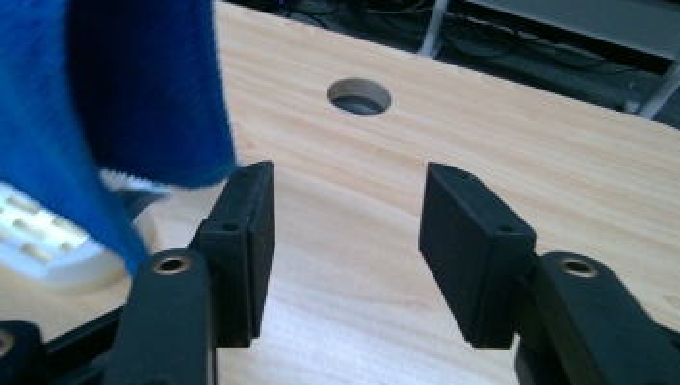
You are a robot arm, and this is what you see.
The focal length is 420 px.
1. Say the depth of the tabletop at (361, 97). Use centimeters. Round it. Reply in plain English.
Its depth is about 33 cm.
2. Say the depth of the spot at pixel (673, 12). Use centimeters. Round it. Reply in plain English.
Its depth is about 123 cm.
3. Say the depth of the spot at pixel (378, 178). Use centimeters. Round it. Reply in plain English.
Its depth is about 27 cm.
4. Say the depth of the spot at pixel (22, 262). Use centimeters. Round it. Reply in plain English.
Its depth is about 18 cm.
